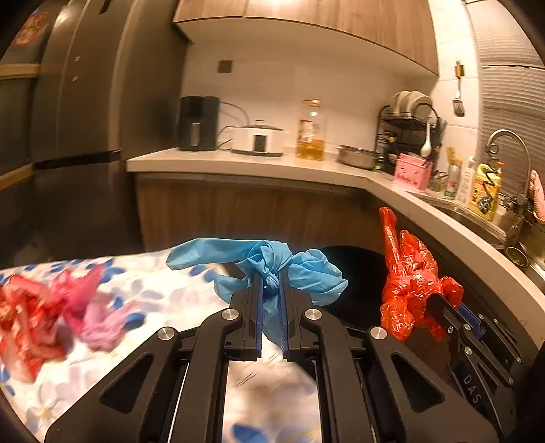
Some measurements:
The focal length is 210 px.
> which is deeper the red bag located at column 409, row 286 or the bin located at column 354, row 269
the bin
> which is deeper the flowered tablecloth located at column 150, row 290 or the spot at column 273, row 79
the spot at column 273, row 79
> which is deeper the spot at column 233, row 201 or the crumpled blue plastic bag located at column 259, row 262
the spot at column 233, row 201
> which is deeper the spot at column 369, row 348 or the spot at column 302, row 118
the spot at column 302, row 118
> which is deeper the spot at column 362, row 157 or the spot at column 339, row 308
the spot at column 362, row 157
> Work out how far the spot at column 165, row 316 is from the camera's viewpoint. In cm, please.
27.9 centimeters
> Please estimate how far the bin located at column 354, row 269 lies from the crumpled blue plastic bag located at column 259, row 262. In cm, please.
34.7 centimeters
